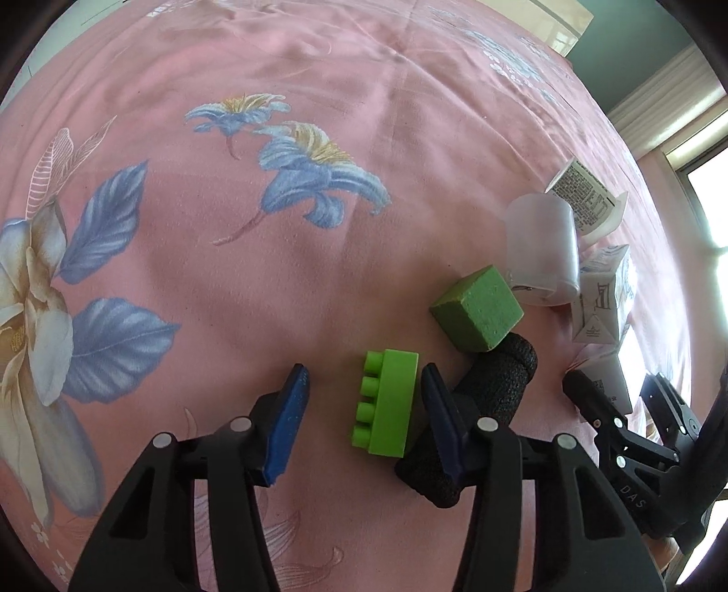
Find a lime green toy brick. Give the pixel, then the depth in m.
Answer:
[386, 403], 0.096 m

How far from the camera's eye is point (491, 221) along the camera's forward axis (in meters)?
0.160

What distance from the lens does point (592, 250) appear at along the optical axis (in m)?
0.201

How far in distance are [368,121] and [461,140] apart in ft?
0.242

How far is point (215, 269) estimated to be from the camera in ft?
0.340

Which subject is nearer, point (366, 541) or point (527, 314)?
point (366, 541)

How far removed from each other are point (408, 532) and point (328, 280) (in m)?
0.125

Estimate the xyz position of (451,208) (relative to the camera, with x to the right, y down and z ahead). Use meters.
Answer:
(0.049, -0.055, 0.151)

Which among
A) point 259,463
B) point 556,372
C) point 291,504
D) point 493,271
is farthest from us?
point 556,372

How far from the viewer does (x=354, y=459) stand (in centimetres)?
10.2

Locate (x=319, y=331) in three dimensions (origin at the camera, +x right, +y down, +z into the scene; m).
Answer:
(-0.019, 0.012, 0.112)

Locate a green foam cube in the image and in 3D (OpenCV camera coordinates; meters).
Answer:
(478,310), at (0.048, 0.003, 0.114)

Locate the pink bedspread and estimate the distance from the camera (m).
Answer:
[273, 273], 0.111 m

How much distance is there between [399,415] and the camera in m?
0.095

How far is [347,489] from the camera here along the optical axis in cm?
9.7

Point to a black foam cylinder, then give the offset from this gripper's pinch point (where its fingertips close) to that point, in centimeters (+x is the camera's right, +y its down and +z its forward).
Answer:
(487, 400), offset (5.0, 0.6, -2.7)

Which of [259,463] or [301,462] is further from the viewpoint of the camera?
[301,462]

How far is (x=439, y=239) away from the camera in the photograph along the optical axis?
0.464ft

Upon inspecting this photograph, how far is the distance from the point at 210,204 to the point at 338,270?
6.9 centimetres

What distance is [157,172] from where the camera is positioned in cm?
10.2

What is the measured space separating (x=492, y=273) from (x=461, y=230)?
0.040 meters
